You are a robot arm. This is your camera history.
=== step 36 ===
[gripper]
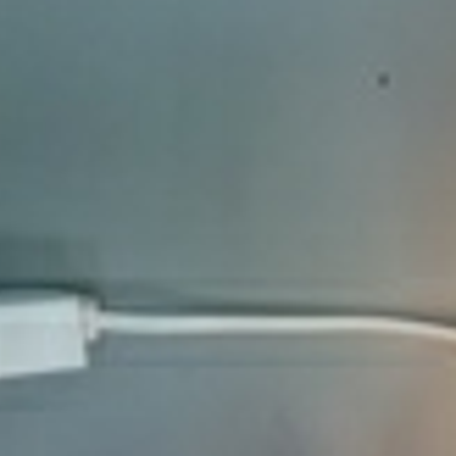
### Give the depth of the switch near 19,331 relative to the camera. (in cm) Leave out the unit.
31.8

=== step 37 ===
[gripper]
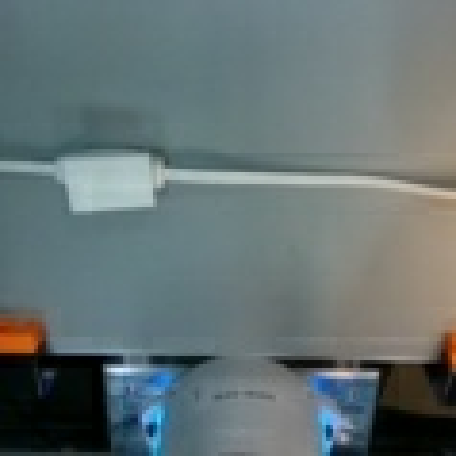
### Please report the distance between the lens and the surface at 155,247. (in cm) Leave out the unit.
35.2

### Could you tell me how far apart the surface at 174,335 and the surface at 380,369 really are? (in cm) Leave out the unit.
23.6

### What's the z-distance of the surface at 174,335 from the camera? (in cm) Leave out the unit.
37.9

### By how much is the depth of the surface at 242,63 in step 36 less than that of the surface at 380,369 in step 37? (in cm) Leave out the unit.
20.9

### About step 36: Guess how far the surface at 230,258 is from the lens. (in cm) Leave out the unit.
33.6

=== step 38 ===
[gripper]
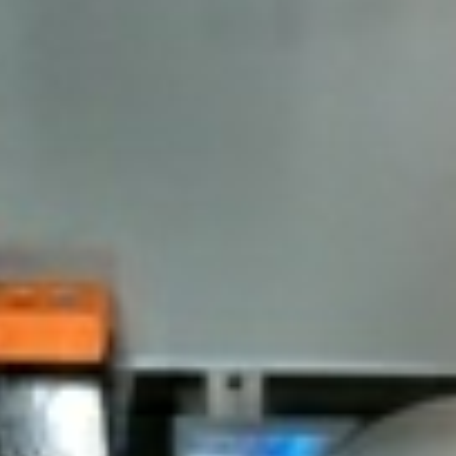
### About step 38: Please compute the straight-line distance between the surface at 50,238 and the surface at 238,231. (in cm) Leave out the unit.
4.8

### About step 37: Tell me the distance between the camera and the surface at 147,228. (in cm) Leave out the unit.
34.7

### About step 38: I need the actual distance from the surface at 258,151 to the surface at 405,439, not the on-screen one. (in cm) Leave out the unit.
18.6

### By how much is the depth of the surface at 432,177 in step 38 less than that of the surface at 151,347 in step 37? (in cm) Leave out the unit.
14.0

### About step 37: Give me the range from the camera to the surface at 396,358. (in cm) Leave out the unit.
37.9

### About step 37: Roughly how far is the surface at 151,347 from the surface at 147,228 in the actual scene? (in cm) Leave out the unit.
8.7

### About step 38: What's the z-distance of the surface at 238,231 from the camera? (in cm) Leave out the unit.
25.3

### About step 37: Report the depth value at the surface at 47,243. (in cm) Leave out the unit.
35.5

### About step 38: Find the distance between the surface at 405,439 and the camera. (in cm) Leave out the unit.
38.8

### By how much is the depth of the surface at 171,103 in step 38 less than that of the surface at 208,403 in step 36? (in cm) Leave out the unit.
11.5

